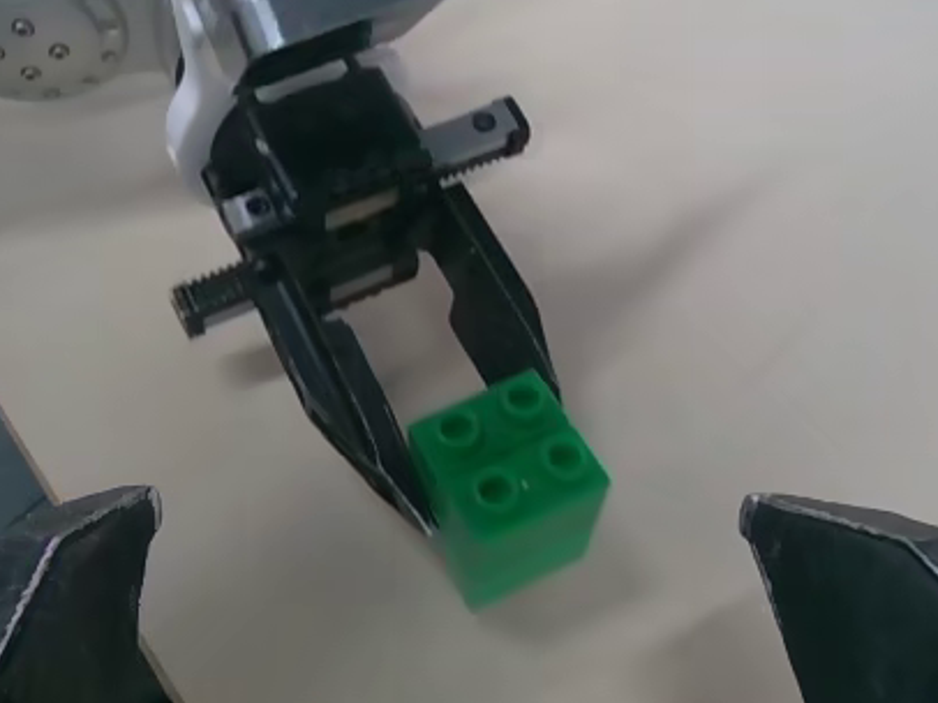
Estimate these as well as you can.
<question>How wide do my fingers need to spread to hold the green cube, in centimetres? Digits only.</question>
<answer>3.4</answer>
